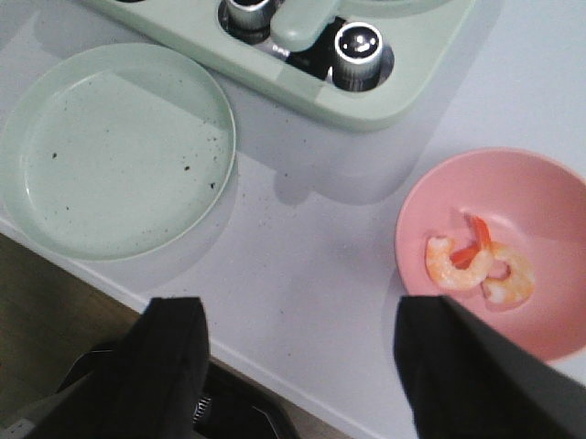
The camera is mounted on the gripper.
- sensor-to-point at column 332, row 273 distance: 0.326 m
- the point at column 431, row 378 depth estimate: 0.084 m
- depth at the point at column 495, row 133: 0.354 m
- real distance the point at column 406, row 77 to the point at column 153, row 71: 0.209 m
